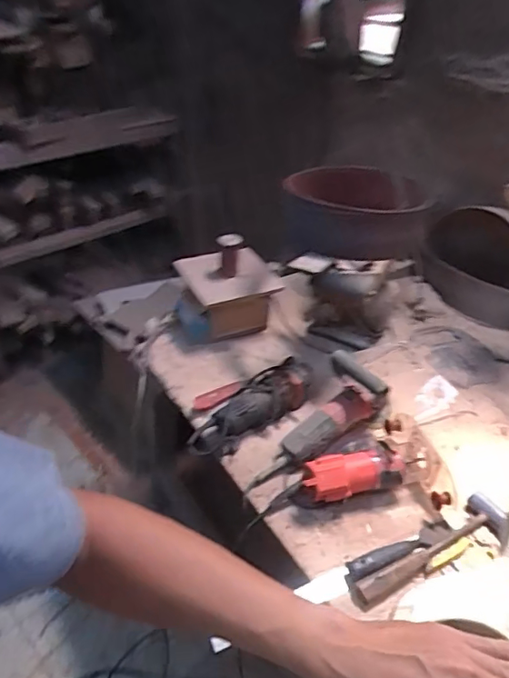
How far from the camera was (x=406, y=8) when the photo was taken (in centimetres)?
136.5

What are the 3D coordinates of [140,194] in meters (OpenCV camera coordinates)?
(-0.453, -0.572, 2.059)

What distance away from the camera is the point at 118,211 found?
6.724 feet

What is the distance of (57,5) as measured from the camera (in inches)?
61.81

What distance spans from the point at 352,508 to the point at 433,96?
108.4cm

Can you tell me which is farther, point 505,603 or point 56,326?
point 56,326

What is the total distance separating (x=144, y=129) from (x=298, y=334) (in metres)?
1.12

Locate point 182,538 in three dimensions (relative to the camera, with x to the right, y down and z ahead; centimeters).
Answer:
(-5.8, 16.0, 41.6)

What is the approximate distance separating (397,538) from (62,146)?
4.969 feet

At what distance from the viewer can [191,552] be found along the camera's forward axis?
1.335ft

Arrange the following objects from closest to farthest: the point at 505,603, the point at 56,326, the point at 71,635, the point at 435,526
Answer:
the point at 505,603, the point at 435,526, the point at 71,635, the point at 56,326

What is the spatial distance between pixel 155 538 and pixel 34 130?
1.58m

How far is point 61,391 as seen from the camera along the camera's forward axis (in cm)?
186.6

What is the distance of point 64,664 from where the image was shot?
1.27 meters

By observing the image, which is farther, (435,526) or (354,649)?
(435,526)

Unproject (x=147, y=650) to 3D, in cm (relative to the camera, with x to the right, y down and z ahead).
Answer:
(-26.6, 77.4, 128.8)

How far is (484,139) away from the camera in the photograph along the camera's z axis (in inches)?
51.86

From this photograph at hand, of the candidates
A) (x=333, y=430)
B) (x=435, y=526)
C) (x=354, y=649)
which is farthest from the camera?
(x=333, y=430)

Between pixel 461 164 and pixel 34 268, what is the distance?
1495 mm

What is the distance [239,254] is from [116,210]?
96.3 cm

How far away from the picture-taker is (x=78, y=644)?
130.5 cm

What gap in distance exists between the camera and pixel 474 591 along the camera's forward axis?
1.528 ft

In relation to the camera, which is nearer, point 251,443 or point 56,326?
point 251,443
